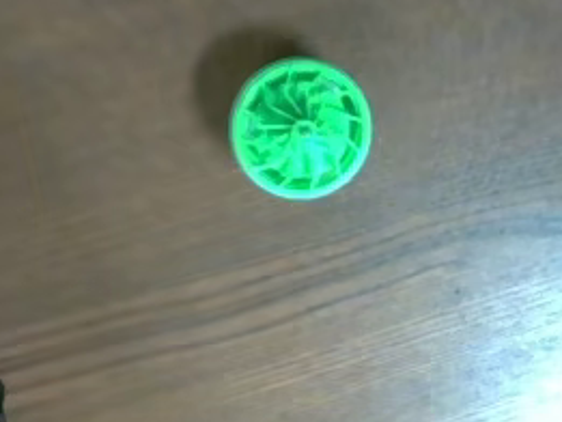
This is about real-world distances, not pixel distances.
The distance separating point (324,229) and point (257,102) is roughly 6.5 centimeters.
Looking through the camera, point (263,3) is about 26.9 centimeters away.
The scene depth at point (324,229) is 29.0 centimeters.
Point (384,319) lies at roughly 30.0 centimeters from the camera.
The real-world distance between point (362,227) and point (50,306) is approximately 13.3 centimeters.
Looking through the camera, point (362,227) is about 29.1 centimeters away.
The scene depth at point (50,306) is 29.0 centimeters.
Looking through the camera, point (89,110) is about 27.4 centimeters away.
